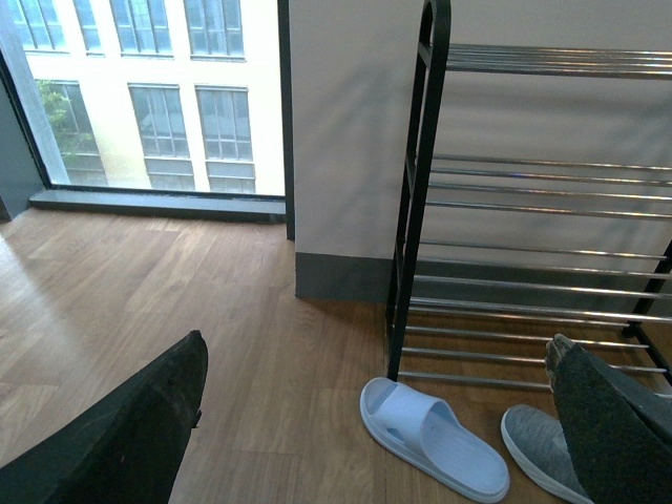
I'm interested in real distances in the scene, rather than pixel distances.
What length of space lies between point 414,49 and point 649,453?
603mm

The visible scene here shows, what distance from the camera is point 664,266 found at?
74.3 centimetres

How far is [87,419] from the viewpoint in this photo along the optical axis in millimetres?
68

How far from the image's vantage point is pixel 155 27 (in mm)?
1176

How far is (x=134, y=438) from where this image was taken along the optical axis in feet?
0.228

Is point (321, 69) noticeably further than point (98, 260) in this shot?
No

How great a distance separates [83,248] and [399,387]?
2.993 ft

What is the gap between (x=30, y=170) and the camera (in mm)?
1316

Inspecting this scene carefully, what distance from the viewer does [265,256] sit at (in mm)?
1059

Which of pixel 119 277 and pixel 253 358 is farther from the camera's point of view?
pixel 119 277

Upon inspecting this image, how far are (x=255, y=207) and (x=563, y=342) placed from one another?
125.4 cm

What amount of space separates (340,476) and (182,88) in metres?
1.166

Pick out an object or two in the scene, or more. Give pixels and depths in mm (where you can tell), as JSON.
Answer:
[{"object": "rack", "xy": [525, 209]}, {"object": "sandal", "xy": [433, 438], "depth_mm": 594}]

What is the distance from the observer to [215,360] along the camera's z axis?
2.449 ft

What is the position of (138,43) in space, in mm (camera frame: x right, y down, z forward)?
(-572, -623, 1204)

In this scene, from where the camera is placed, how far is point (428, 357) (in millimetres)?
771

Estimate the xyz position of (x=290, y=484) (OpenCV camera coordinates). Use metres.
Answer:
(-0.061, 0.305, 0.563)

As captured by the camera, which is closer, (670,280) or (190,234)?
(670,280)
